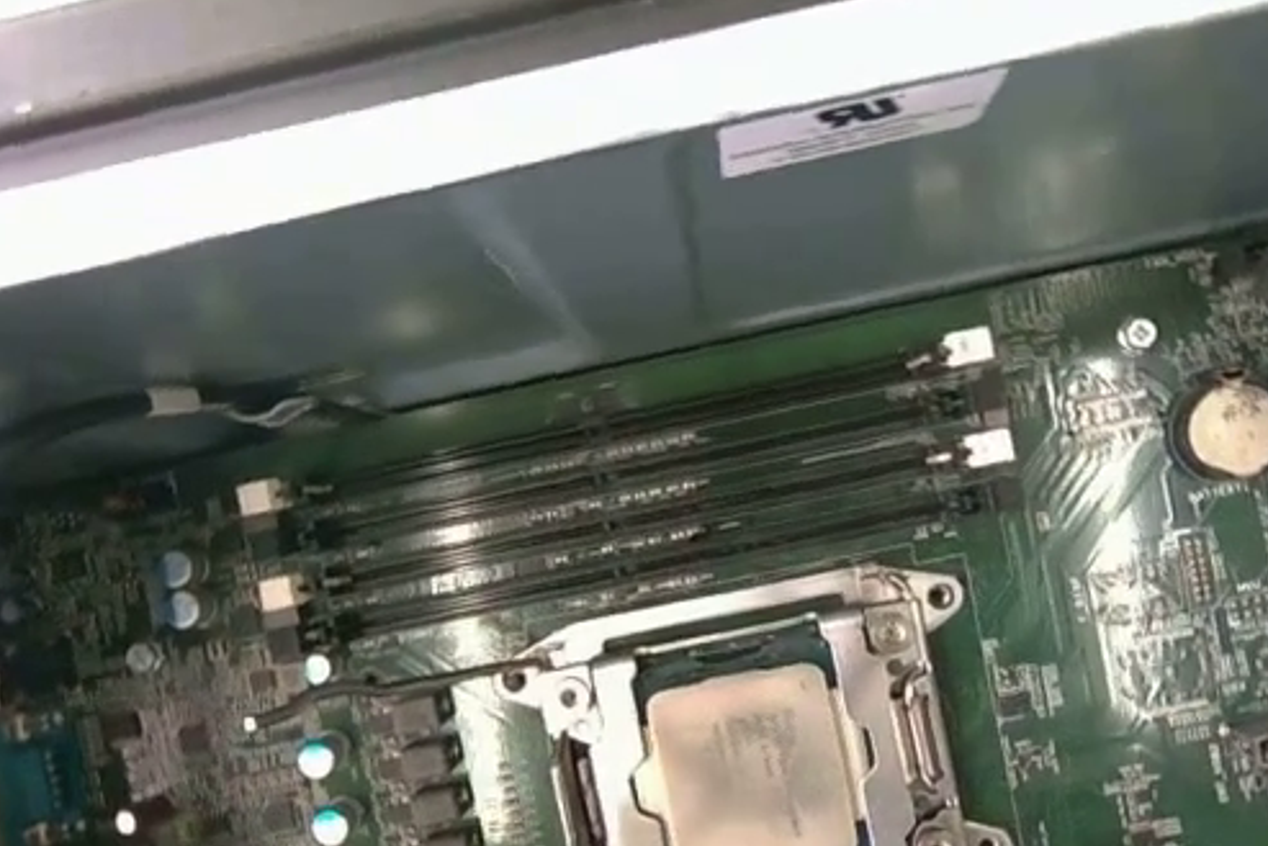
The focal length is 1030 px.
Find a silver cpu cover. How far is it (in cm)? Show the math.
Pixel: (790, 767)
Edge pixels: (559, 800), (943, 728)
Apparent size = √((943 - 559)² + (800 - 728)²) = 391 px
Real size ≈ 8.3 cm
Depth = focal length × real size / apparent size = 1030 × 8.3 / 391 = 21.9 cm
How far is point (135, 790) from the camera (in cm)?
22.9
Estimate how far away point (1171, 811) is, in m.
0.218
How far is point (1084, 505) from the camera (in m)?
0.218
